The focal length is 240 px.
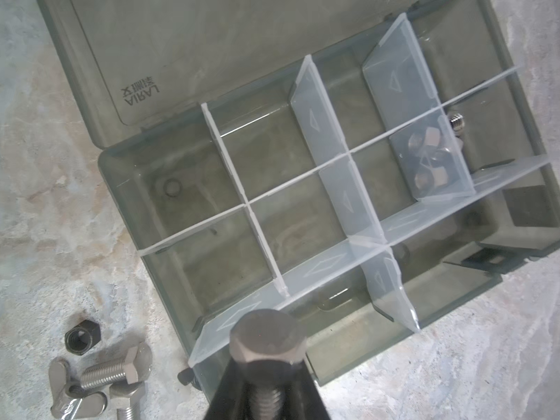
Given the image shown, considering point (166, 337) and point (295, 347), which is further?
point (166, 337)

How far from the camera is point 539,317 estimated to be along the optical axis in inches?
9.94

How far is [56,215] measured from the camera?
0.578 ft

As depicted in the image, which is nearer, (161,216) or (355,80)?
(161,216)

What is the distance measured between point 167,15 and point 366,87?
178mm

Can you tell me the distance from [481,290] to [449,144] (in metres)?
0.10

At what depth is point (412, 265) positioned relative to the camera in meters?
0.23

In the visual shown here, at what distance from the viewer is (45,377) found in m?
0.17

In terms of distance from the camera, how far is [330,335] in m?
0.20

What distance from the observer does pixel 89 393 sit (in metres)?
0.17

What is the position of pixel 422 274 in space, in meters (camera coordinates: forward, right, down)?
(0.225, 0.131, 0.056)

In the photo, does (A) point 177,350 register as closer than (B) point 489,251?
Yes

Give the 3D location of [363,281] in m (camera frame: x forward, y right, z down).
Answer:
(0.218, 0.075, 0.062)

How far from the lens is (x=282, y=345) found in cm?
7.4

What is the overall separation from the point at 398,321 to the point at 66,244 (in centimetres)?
27.0

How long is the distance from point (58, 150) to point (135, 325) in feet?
0.48

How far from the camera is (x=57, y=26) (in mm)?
182

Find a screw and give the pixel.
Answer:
(267, 336)
